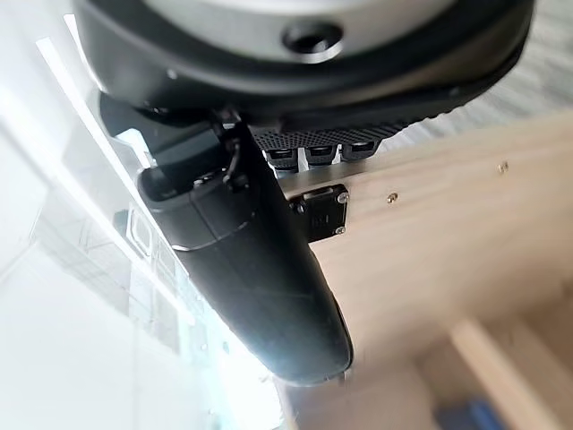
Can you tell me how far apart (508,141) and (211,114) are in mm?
183

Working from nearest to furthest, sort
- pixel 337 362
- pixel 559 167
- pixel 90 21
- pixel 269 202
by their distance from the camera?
pixel 90 21 < pixel 269 202 < pixel 337 362 < pixel 559 167

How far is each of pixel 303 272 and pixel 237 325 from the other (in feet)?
0.077

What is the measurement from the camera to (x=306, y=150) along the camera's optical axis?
11.9 centimetres

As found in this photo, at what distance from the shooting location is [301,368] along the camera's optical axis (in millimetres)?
87

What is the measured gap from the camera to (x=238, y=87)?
0.177 ft

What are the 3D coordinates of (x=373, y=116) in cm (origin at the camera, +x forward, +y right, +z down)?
(6.5, 2.1, -2.6)

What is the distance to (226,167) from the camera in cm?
6.2

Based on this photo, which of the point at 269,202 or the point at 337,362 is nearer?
the point at 269,202

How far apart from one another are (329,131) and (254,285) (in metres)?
0.047

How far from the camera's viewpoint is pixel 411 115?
0.210ft

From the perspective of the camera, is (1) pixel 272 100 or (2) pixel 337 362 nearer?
(1) pixel 272 100

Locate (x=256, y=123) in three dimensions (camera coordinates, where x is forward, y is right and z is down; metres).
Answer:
(0.065, -0.007, -0.024)

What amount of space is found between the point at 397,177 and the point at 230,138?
0.113m

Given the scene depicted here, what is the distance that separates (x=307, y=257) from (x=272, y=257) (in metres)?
0.013

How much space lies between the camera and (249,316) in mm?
75

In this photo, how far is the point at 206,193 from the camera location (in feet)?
0.197

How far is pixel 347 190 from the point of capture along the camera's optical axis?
0.476ft

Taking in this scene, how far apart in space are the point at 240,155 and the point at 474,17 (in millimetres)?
50

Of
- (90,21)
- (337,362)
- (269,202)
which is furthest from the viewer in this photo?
(337,362)

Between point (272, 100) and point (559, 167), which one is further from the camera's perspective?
point (559, 167)

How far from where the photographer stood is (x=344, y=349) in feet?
0.296

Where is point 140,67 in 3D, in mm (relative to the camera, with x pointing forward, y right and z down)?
(52, -28, -30)
